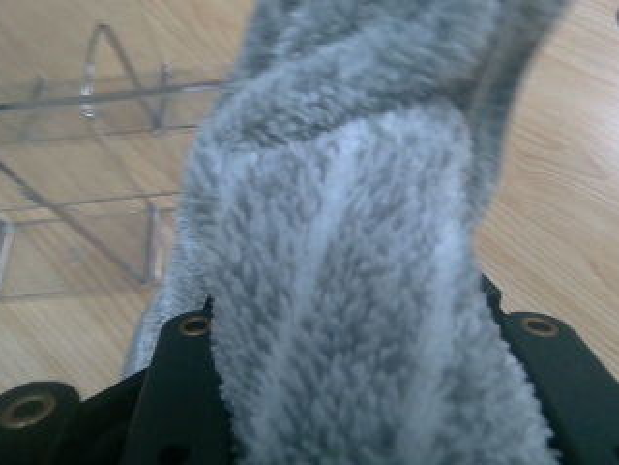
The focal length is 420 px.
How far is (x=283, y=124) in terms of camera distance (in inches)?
2.89

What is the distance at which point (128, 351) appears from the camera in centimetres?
18.7

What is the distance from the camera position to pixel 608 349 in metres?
0.183

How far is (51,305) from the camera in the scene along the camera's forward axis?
19.9 centimetres

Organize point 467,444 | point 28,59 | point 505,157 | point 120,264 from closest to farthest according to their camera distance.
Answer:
point 467,444
point 120,264
point 505,157
point 28,59

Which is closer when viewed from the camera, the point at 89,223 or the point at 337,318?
the point at 337,318

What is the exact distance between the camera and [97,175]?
9.13 inches

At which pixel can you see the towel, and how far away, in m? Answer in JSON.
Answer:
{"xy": [358, 241], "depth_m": 0.064}

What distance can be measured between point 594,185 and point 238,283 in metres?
0.222

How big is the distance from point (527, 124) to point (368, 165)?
21.1 cm

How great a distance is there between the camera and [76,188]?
228 mm

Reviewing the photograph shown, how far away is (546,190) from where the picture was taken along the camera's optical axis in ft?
0.718

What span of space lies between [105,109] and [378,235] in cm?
24.5

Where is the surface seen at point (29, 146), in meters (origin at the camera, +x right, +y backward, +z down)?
(-0.164, -0.243, -0.051)

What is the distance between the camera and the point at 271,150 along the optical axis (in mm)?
73

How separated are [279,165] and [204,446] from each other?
4.4cm

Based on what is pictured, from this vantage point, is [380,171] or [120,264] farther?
[120,264]

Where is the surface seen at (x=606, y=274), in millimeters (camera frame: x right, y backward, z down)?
(139, -198, 20)
